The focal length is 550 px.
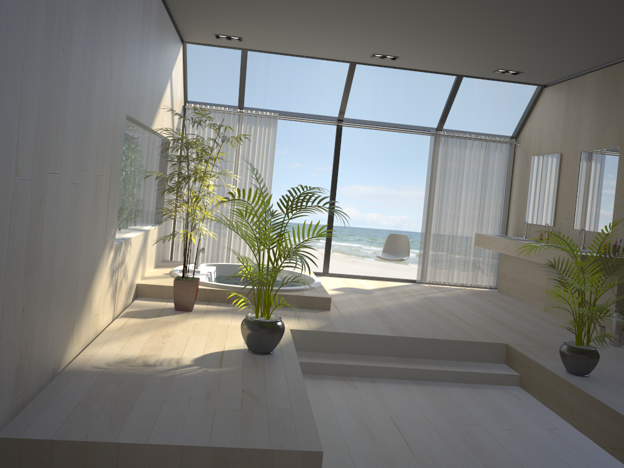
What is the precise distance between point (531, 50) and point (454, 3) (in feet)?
5.02

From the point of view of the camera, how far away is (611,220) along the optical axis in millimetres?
5565

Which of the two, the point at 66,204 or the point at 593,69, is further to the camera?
the point at 593,69

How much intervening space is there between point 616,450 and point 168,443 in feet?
8.45

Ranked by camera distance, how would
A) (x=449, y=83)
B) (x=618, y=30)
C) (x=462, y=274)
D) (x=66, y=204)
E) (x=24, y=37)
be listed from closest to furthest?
(x=24, y=37) < (x=66, y=204) < (x=618, y=30) < (x=462, y=274) < (x=449, y=83)

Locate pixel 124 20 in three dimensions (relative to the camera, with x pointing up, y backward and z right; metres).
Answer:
(1.46, -3.69, -1.28)

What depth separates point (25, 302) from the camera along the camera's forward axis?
2.52 meters

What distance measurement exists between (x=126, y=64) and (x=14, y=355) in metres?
2.24

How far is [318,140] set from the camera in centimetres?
1762

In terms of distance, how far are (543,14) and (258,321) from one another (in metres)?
3.38

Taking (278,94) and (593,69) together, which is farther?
(278,94)

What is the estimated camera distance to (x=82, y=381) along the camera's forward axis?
2.97 m

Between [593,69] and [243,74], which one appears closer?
[593,69]

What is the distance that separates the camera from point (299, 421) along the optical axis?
108 inches

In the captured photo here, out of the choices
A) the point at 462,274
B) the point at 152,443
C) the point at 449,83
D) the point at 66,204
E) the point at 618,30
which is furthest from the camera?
the point at 449,83

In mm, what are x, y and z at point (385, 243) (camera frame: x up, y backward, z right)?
(-125, -7336, 975)

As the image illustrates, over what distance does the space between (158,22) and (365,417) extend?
3726mm

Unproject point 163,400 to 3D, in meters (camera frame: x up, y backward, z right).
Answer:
(-0.83, -2.83, -0.75)

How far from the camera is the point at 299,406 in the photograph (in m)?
2.93

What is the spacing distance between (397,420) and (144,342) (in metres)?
1.73

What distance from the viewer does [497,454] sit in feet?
10.5

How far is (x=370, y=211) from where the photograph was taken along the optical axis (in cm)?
1781

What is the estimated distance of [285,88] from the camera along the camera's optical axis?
17.4 metres
